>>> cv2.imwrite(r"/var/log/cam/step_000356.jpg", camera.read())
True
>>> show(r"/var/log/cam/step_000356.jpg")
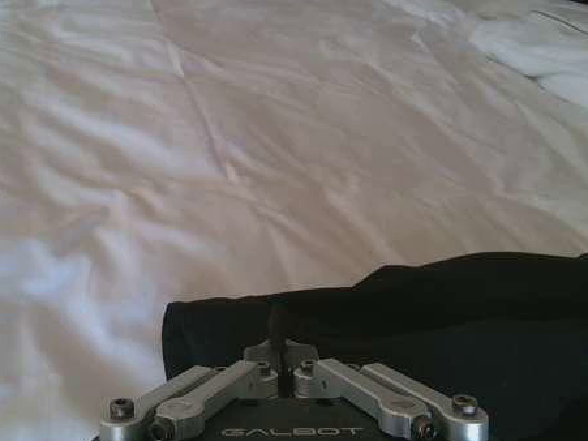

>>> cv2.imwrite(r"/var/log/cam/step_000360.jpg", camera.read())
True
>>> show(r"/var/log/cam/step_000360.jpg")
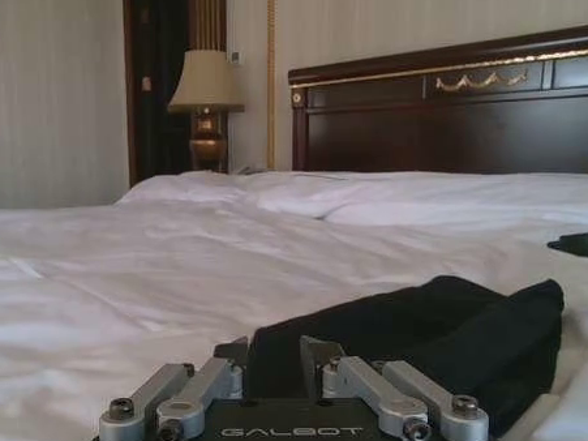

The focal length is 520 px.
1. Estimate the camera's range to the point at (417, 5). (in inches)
88.3
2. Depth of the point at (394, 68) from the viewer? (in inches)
90.0
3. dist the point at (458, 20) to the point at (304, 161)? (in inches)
37.2
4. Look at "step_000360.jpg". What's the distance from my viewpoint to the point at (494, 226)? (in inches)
43.4
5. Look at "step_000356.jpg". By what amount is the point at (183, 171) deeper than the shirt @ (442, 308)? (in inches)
5.9
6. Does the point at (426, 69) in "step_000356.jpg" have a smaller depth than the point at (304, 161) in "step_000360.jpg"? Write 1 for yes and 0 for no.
1
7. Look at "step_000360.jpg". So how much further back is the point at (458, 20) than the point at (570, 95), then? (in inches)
11.3
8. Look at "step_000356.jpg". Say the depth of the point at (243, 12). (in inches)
43.4
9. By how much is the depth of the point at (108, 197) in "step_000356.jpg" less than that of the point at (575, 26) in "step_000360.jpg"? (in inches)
55.8
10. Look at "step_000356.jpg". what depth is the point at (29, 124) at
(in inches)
21.2
